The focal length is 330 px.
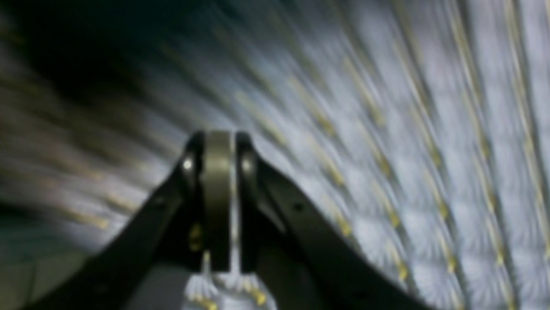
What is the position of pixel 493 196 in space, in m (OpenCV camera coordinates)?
(0.115, 0.023, 0.192)

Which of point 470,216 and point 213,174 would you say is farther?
point 470,216

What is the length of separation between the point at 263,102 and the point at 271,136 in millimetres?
18

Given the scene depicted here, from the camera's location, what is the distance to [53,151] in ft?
0.531

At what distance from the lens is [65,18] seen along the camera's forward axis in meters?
0.167

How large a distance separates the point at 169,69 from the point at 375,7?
0.112 m

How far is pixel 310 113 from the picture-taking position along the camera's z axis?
0.181 meters

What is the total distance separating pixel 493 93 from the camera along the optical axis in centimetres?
19.4

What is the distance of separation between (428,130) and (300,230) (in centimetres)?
14.0

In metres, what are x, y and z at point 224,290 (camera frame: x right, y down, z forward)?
(-0.027, 0.072, 0.169)

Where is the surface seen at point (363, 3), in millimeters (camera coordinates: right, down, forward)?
(44, -78, 187)

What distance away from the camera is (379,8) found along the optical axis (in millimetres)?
188

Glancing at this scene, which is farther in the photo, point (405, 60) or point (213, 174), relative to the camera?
point (405, 60)

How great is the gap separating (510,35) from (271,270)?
18.8 centimetres

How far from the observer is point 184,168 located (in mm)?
92

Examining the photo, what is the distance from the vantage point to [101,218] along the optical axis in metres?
0.163

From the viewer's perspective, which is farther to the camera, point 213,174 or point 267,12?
point 267,12

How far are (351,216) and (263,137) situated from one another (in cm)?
6.3

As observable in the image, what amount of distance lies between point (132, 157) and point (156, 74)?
46 mm

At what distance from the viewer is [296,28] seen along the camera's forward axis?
0.182 m

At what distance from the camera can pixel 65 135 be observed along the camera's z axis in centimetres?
16.3
